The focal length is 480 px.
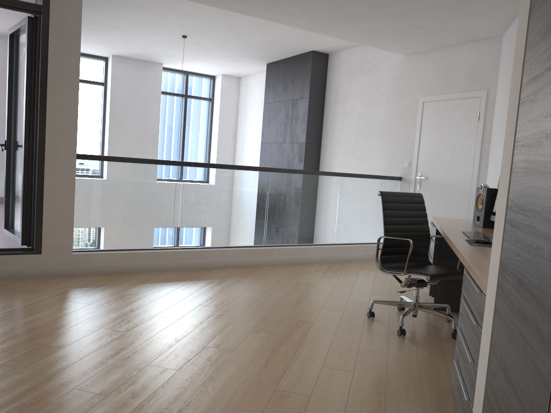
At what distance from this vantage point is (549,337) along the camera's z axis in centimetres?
105

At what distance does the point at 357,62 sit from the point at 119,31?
3.69 m

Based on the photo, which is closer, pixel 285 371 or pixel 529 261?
pixel 529 261

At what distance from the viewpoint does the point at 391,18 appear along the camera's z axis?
485 cm

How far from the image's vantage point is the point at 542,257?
3.76 ft

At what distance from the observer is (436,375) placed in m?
2.74

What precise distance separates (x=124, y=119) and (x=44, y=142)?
18.1 ft

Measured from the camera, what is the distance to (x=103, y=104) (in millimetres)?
9530

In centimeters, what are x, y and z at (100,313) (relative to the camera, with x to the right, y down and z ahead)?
(-123, 75, 337)

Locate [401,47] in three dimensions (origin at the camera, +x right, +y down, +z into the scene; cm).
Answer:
(155, -197, 591)

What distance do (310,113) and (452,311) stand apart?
4499 millimetres

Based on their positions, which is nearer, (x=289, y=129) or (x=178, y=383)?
(x=178, y=383)

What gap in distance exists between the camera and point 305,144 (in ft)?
25.5

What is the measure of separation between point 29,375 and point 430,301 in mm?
3282

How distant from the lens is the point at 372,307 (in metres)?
3.71

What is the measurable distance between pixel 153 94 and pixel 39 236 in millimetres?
6052

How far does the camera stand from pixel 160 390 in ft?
7.63

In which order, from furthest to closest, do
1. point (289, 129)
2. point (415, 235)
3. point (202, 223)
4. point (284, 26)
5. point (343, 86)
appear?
point (289, 129), point (343, 86), point (284, 26), point (202, 223), point (415, 235)

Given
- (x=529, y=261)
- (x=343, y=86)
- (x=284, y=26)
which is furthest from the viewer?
(x=343, y=86)

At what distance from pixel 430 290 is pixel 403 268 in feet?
2.37

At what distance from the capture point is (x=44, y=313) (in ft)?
10.7

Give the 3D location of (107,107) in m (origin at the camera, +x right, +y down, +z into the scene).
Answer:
(-3.32, -1.96, 9.43)
